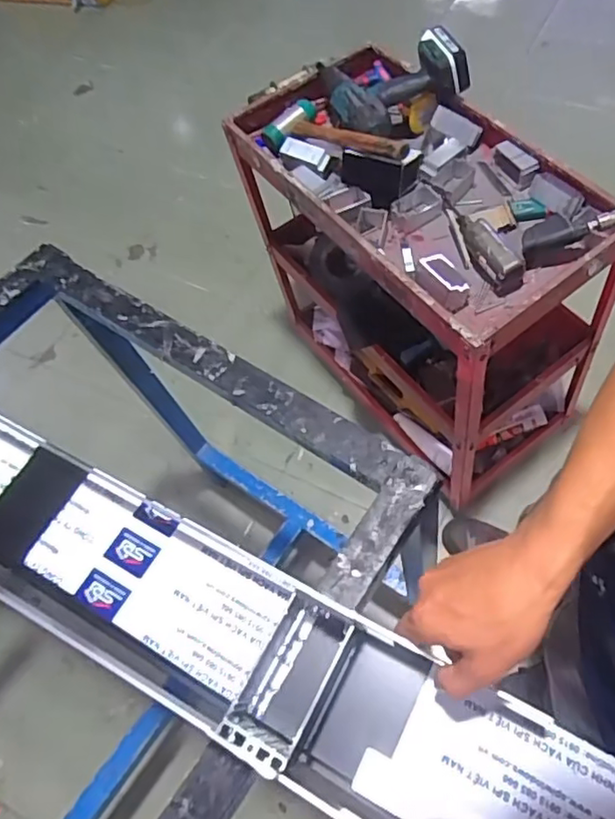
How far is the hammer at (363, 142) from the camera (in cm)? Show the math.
Edges: (260, 135), (407, 141)
Real size across the line of sight ≈ 25.0 cm
Size in pixels = √((407 − 260)² + (141 − 135)²) = 147 px
Focal length ≈ 600 px
Distance from the camera = focal length × real size ÷ size in pixels = 600 × 25.0 ÷ 147 = 102.0 cm
